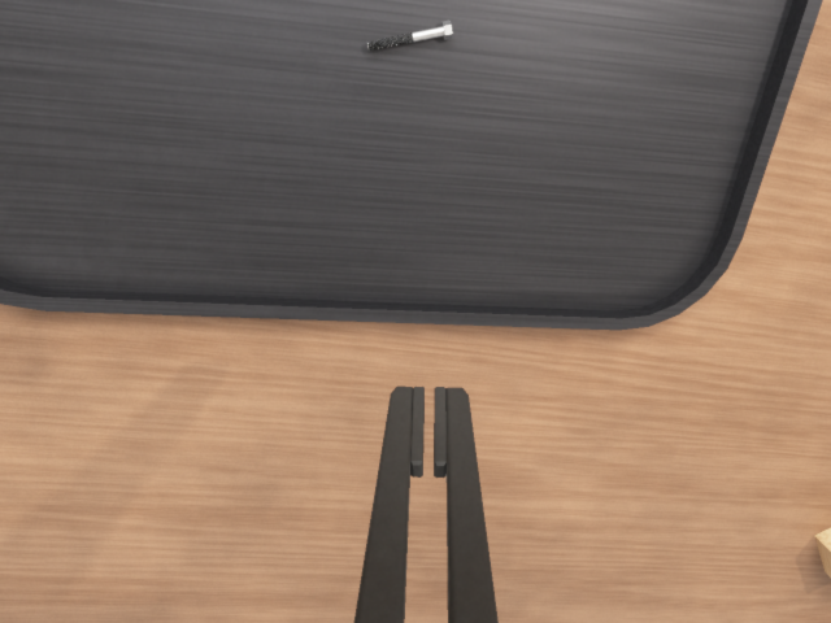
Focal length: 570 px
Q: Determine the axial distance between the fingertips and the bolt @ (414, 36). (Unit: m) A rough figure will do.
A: About 0.12 m.
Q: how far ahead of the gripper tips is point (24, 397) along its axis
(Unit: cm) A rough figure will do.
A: About 7 cm.
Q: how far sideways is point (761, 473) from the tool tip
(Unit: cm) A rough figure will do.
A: 17 cm to the right.
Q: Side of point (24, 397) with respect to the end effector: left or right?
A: Left.
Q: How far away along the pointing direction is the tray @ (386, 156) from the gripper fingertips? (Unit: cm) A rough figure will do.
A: About 11 cm.
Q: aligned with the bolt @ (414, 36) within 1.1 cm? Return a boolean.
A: False
